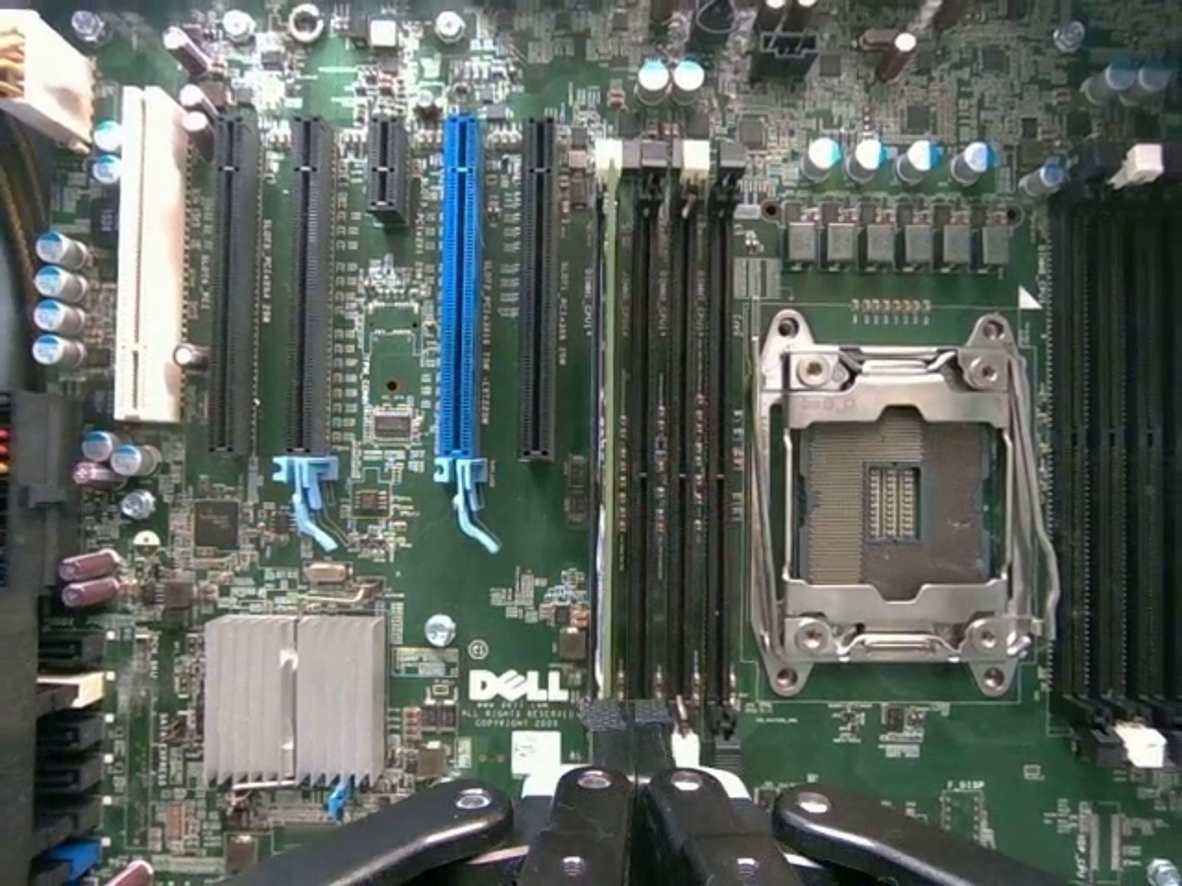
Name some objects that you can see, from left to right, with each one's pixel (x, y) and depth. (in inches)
- silver metal heatsink: [250, 659], 7.3 in
- silver metal heatsink: [340, 693], 7.4 in
- green computer motherboard: [652, 205], 7.5 in

